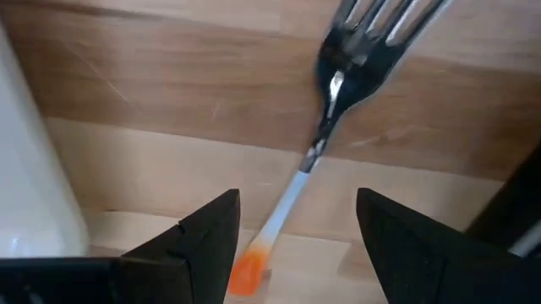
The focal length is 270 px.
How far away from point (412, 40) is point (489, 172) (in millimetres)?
71

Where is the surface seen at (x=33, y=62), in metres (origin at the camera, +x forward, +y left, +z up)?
(0.091, 0.082, 0.030)

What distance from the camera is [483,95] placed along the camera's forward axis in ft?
0.310

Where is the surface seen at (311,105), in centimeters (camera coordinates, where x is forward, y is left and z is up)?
(9.9, -1.3, 1.7)

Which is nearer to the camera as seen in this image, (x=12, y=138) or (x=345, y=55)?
(x=345, y=55)

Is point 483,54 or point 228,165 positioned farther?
point 228,165

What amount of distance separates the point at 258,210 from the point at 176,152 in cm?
4.7

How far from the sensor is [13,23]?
0.277 feet

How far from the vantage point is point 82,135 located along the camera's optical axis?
0.109 m

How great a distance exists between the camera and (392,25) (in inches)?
3.23

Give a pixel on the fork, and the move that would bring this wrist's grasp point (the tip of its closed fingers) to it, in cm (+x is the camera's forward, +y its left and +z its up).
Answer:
[336, 110], offset (-1.0, -1.1, 3.4)

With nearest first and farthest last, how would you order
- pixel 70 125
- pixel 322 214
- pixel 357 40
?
pixel 357 40, pixel 70 125, pixel 322 214

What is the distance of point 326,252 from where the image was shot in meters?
0.152

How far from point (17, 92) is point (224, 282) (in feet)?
0.324

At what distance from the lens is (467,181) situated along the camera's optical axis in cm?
11.8

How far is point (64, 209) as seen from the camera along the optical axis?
133 millimetres

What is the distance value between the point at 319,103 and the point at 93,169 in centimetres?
10.1

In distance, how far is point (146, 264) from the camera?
42mm
